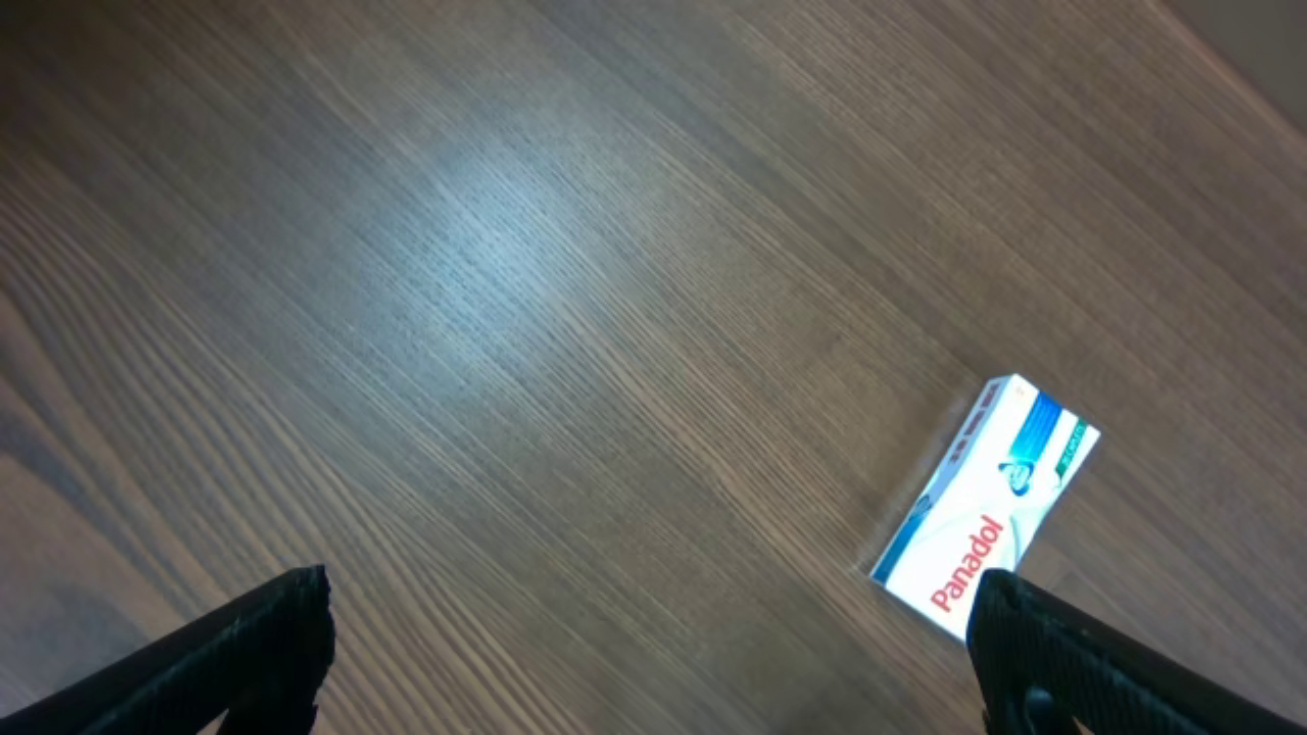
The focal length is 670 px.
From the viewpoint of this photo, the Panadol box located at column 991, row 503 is 30 centimeters away.
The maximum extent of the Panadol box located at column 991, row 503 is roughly 12 centimeters.
